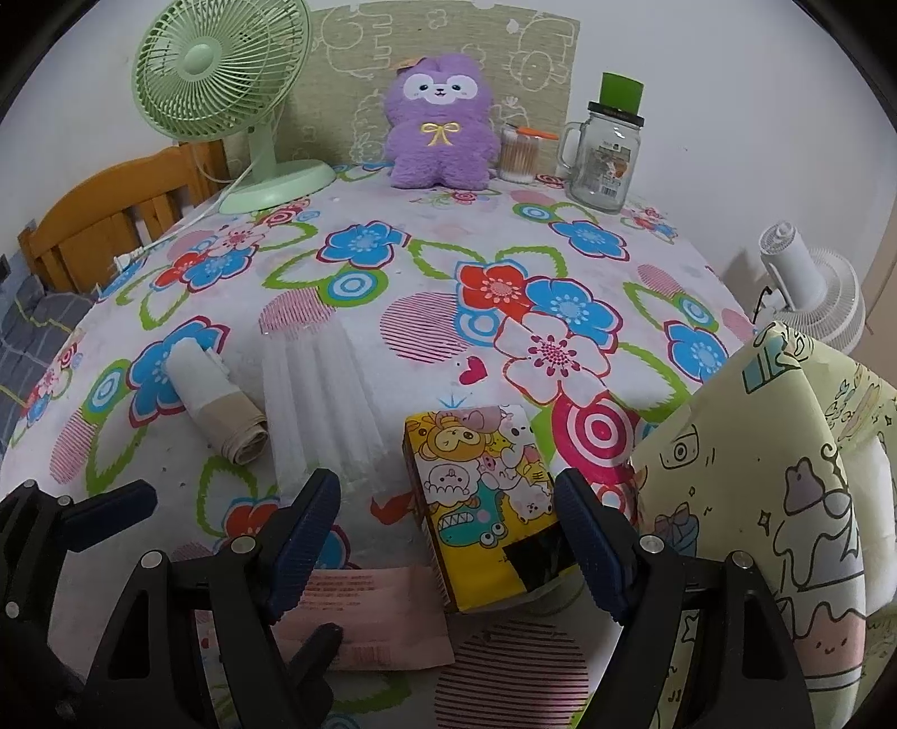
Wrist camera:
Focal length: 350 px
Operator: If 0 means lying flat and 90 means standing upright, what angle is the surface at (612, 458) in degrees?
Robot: 0°
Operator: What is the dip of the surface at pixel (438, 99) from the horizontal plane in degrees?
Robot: 46°
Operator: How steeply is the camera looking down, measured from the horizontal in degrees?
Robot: 47°
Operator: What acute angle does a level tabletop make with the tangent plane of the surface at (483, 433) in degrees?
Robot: 4°
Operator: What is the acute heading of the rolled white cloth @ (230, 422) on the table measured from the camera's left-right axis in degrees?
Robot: 37°
